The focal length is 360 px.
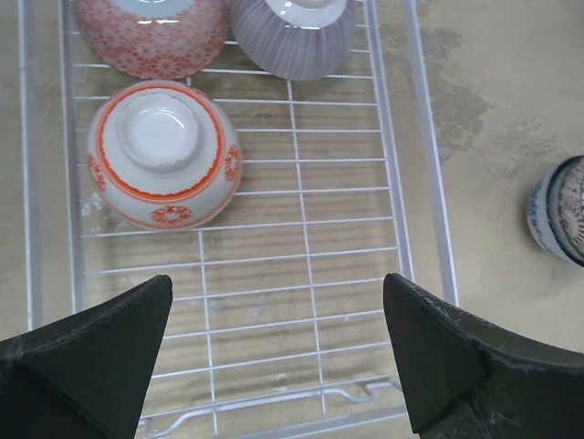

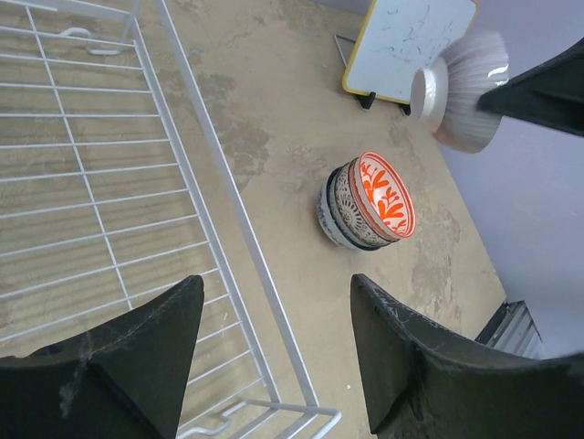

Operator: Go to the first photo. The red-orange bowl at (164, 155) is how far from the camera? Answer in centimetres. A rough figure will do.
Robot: 22
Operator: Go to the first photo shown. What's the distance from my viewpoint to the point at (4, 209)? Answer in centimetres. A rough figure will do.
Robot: 28
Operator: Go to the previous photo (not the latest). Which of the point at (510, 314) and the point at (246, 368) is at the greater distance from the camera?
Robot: point at (510, 314)
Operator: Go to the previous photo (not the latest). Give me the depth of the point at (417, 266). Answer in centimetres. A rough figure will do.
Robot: 37
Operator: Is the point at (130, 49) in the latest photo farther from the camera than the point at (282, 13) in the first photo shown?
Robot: yes
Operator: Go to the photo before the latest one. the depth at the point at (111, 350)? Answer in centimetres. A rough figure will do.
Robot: 10
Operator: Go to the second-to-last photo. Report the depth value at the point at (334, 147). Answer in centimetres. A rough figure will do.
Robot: 36
